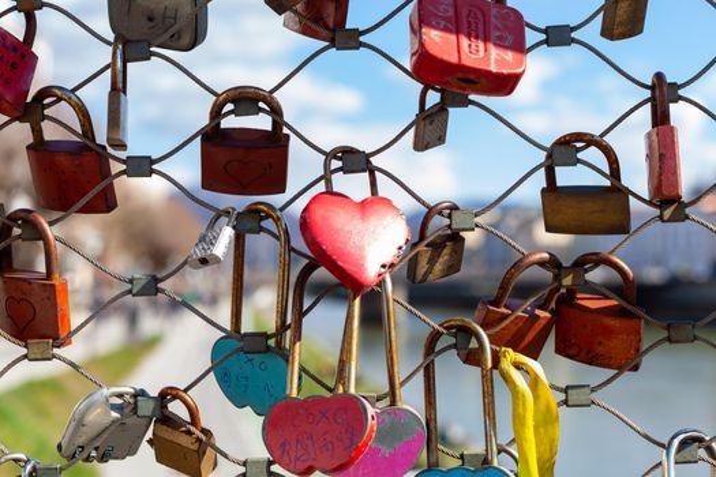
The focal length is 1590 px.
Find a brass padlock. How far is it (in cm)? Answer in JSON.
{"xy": [117, 98], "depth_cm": 73.8}
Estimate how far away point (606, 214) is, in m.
0.765
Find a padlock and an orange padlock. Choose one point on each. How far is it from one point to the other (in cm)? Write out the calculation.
Padlock: pixel (252, 349), depth ≈ 73.1 cm
Orange padlock: pixel (68, 162), depth ≈ 75.7 cm
Offset in the image plane ≈ 12.5 cm
Depth offset = 75.7 − 73.1 = 2.6 cm
Straight-line distance = √(offset in the image plane² + depth offset²) = √(12.5² + 2.6²) = 12.8 cm
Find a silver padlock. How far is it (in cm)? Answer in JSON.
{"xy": [105, 425], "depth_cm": 73.8}
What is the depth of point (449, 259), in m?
0.768
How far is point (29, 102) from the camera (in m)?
0.752
